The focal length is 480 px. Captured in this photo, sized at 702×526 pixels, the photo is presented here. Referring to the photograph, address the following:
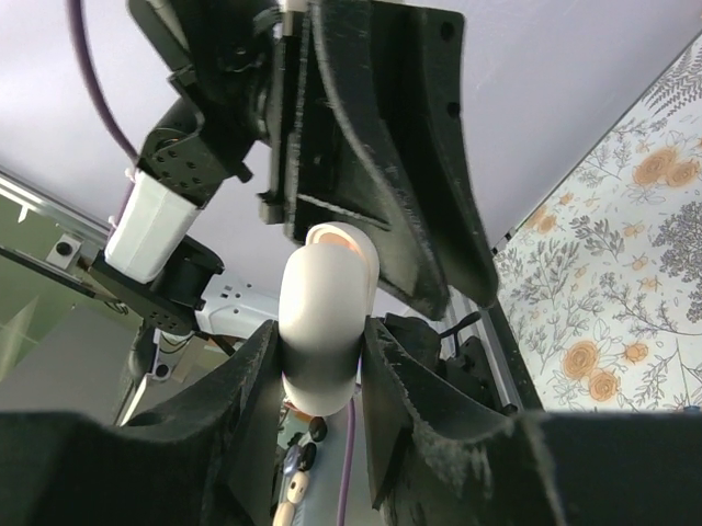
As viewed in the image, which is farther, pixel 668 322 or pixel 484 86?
pixel 484 86

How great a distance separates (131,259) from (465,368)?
406 millimetres

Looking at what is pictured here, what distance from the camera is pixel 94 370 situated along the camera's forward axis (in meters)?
2.391

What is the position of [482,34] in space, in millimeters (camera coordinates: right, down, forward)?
(174, -306, 644)

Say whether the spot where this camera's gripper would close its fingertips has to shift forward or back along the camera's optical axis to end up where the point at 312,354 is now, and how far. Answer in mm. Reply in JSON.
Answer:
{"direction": "back", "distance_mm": 24}

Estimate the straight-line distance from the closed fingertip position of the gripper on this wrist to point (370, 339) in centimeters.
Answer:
3.0

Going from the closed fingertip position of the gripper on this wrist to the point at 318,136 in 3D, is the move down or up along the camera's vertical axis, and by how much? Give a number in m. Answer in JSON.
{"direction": "up", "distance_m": 0.071}

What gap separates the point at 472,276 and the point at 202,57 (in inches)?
7.08

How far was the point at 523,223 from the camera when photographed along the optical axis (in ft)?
2.304

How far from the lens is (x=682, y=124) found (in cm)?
50.3

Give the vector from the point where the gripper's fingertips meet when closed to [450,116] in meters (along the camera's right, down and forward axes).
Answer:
(0.048, -0.078, 0.041)

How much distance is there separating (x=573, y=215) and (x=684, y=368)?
25.8 cm

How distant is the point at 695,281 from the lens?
396 mm

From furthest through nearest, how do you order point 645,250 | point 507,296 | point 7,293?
point 7,293 > point 507,296 > point 645,250

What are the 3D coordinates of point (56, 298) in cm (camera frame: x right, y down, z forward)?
(-178.1, 21.5, 274.6)

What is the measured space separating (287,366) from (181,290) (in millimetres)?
398

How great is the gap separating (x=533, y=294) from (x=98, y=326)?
2.642 meters

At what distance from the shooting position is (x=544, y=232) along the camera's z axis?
621mm

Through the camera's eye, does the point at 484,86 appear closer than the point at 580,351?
No

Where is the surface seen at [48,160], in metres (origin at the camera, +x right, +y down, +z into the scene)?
(-0.501, -0.170, 0.753)

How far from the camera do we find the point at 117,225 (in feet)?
1.337

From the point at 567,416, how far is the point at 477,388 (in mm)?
524

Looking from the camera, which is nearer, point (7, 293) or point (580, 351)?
point (580, 351)

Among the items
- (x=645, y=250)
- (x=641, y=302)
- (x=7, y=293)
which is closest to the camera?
(x=641, y=302)

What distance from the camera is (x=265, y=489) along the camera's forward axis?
0.095m

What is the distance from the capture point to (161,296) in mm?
485

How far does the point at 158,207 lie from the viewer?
0.360 m
